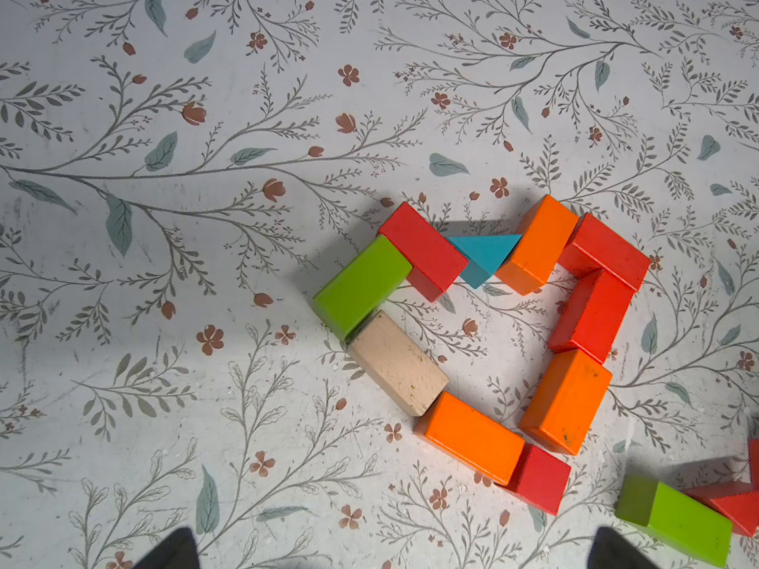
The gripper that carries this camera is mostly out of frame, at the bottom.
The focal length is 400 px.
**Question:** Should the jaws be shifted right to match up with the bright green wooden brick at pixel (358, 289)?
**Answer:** no

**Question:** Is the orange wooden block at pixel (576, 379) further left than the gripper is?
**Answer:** no

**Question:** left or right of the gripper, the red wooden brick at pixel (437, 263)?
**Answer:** Looks like right.

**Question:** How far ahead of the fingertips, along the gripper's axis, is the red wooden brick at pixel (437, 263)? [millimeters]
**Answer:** Looks like 186 mm.

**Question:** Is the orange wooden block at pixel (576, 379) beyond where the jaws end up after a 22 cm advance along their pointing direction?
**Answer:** no

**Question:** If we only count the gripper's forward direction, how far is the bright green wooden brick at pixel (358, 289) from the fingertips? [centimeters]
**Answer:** 16.5 cm from the fingertips.

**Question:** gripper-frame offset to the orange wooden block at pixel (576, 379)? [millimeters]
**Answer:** It's 121 mm to the right, 63 mm down and 156 mm forward in the gripper's frame.

